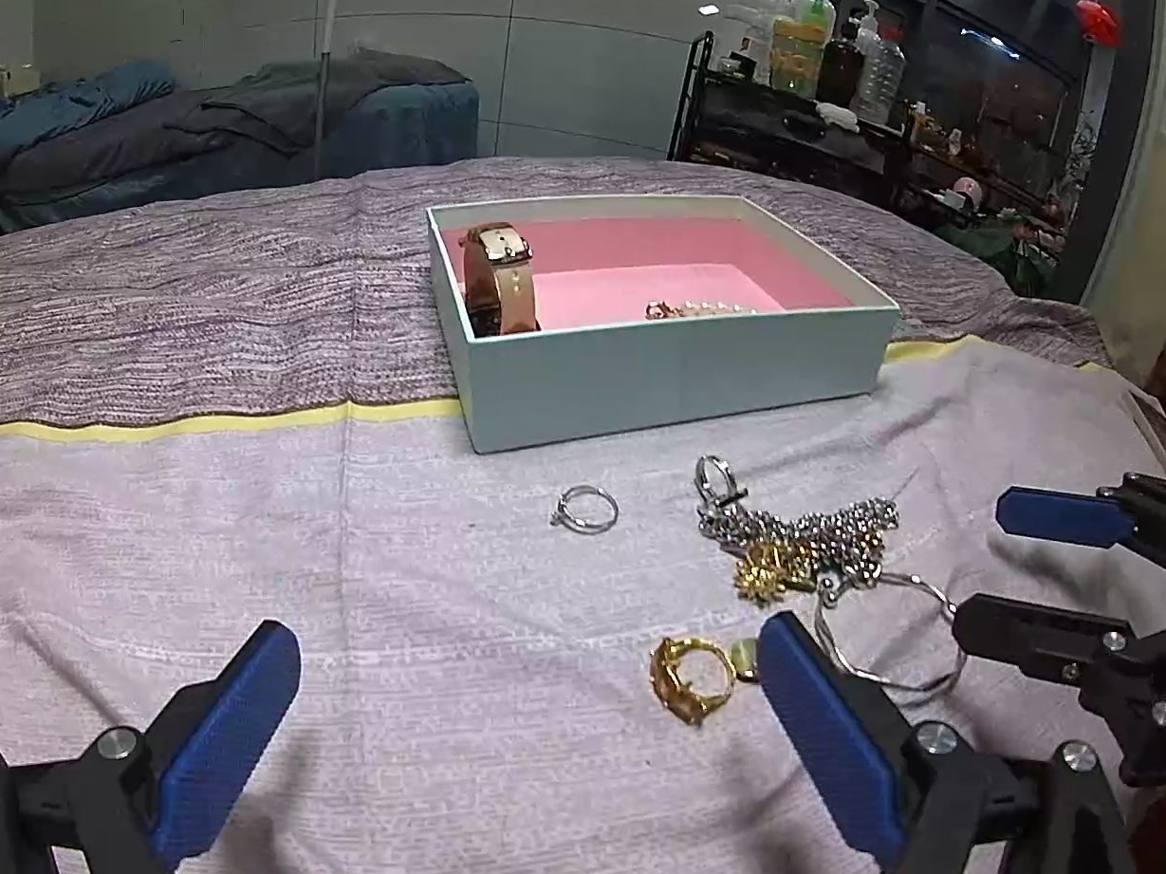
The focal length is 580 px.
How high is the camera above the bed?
approx. 0.144m

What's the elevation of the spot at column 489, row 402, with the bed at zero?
approx. 0.020m

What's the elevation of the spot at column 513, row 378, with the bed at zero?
approx. 0.028m

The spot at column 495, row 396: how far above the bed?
approx. 0.022m

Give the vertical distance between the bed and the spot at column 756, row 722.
approx. 0.000m

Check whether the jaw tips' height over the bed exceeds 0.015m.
yes

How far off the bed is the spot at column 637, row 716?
approx. 0.000m

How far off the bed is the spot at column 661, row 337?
approx. 0.040m

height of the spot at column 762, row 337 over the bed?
approx. 0.038m

